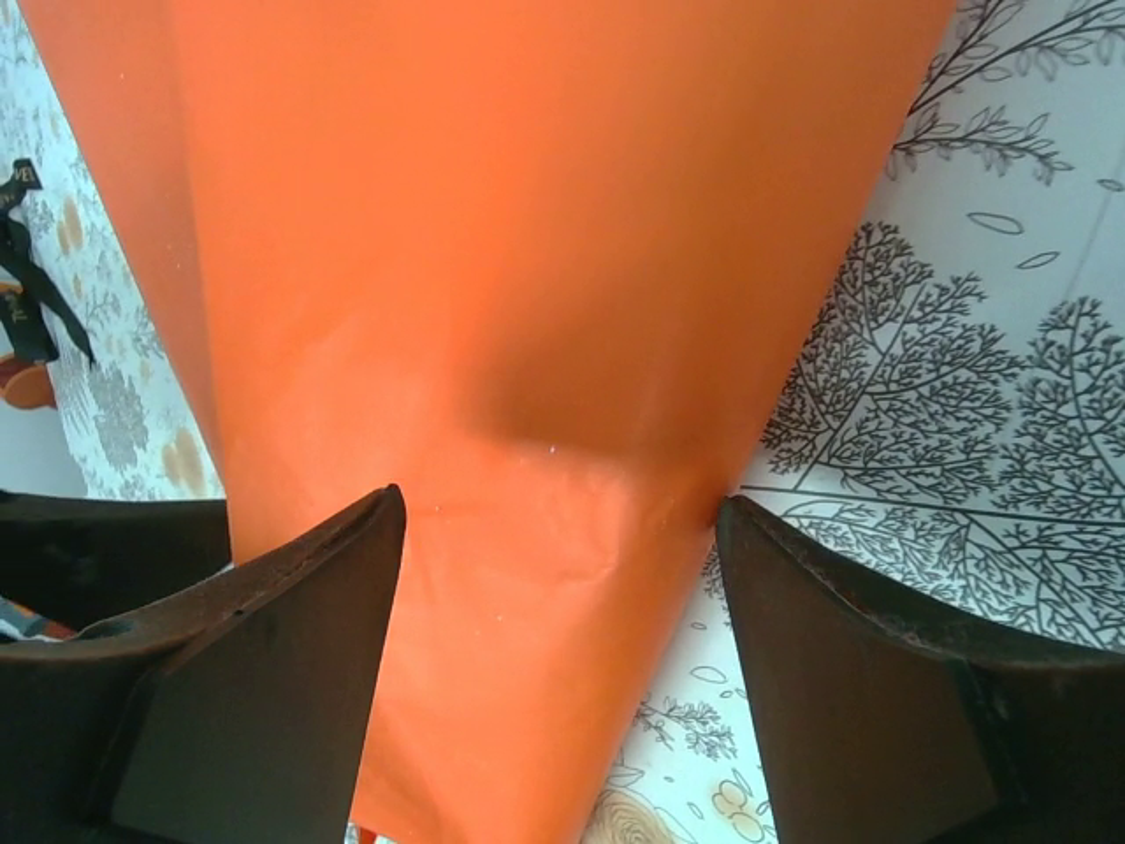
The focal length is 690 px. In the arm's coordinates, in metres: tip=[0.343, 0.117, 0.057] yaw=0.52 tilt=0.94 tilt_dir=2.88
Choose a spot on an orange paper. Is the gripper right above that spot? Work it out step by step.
Orange paper: pixel (521, 245)
Going straight down, the gripper lands at: (605, 489)
Gap right in the image ≈ -0.019 m
Gap up in the image ≈ 0.055 m
Image right, in the arm's axes = (cos(yaw), sin(yaw)) = (cos(0.52), sin(0.52)) = (0.868, 0.497)
Image up, in the arm's axes = (-sin(yaw), cos(yaw)) = (-0.497, 0.868)
Move = gap right × image right + gap up × image up = -0.019 × (0.868, 0.497) + 0.055 × (-0.497, 0.868) = (-0.044, 0.038) m
Goal = tip + move = (0.343, 0.117) + (-0.044, 0.038) = (0.299, 0.155) m
Distance to move = √((-0.044)² + 0.038²) = 0.058 m
Lined up (within 0.02 m)? 0.058 ≥ 0.02, so no
